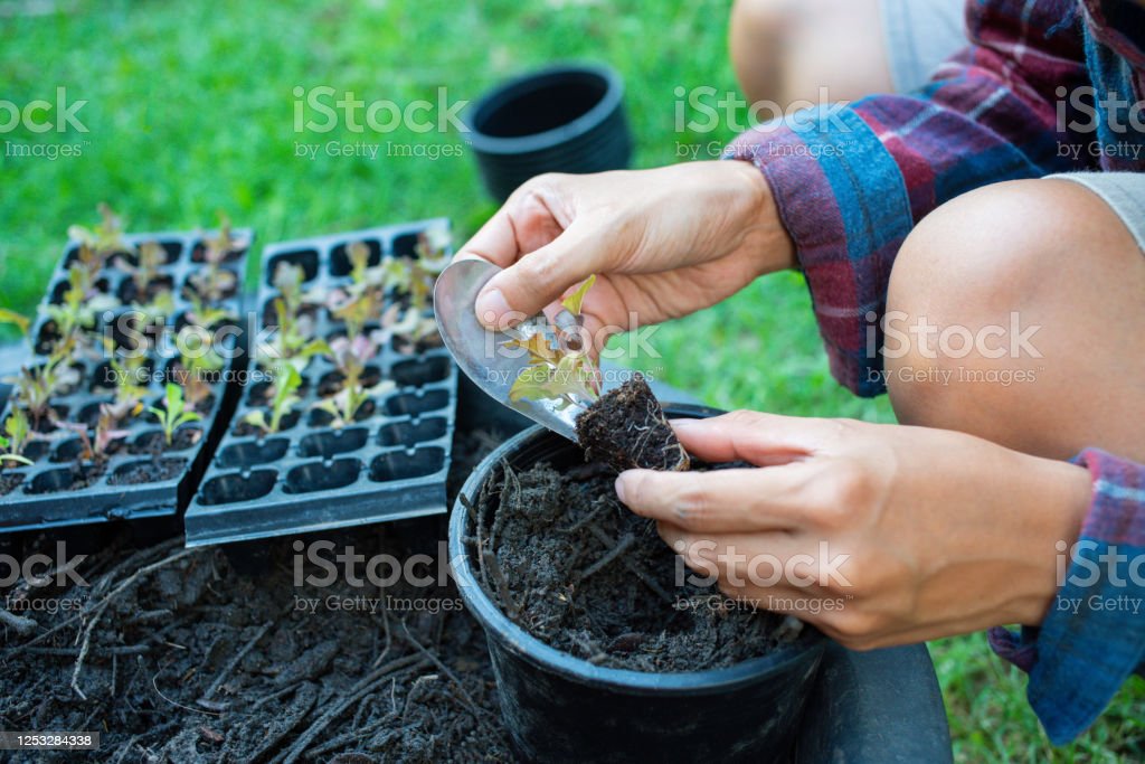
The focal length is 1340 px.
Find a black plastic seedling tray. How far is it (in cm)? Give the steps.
Position in the image: (320, 450)
Edges: (276, 535), (438, 219)
Size in pixels = sqrt((438 - 276)^2 + (535 - 219)^2) = 355 px
Actual size ≈ 23.0 cm
Depth = focal length * actual size / size in pixels = 1340 * 23.0 / 355 = 86.8 cm
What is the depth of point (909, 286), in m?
0.728
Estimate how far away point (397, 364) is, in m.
0.967
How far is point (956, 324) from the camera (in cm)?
70.0
